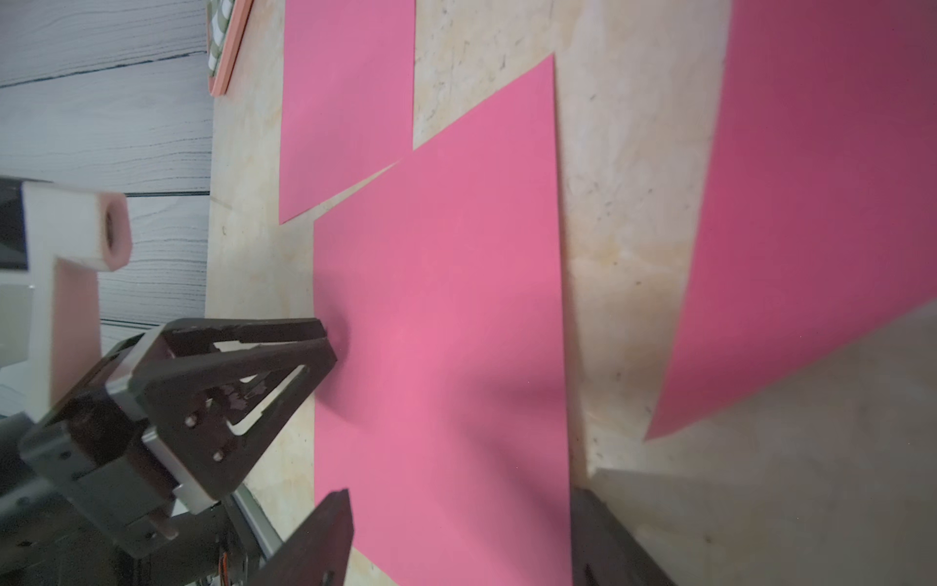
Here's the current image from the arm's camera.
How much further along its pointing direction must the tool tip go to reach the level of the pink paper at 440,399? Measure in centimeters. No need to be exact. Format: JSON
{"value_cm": 4}
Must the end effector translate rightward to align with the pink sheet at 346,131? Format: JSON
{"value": false}
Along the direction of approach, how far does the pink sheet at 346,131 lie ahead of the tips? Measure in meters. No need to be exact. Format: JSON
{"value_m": 0.16}
